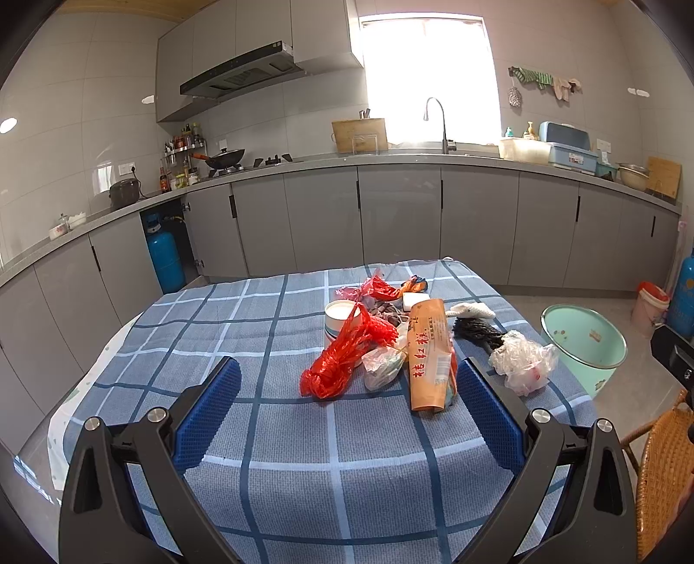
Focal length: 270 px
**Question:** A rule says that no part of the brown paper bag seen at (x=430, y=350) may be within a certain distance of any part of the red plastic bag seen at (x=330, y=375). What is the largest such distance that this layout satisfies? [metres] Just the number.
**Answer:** 0.019

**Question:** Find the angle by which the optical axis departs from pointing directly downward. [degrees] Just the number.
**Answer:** 64

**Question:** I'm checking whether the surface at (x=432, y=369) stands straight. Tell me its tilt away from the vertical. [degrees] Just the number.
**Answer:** 77

